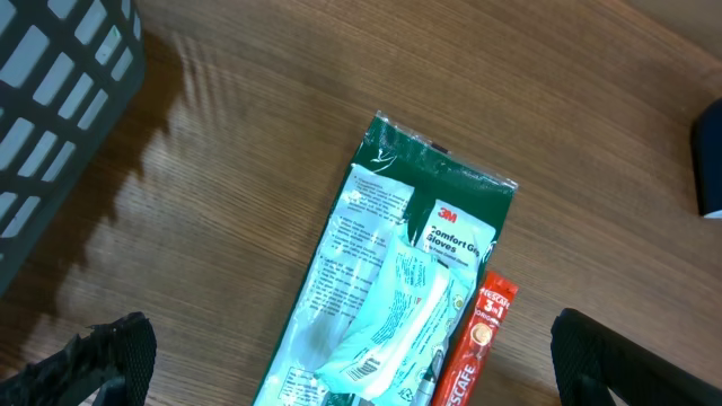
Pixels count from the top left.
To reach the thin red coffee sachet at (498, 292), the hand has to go right.
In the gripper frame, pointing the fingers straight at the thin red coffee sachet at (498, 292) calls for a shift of 11.5 cm to the right and 12.9 cm down.
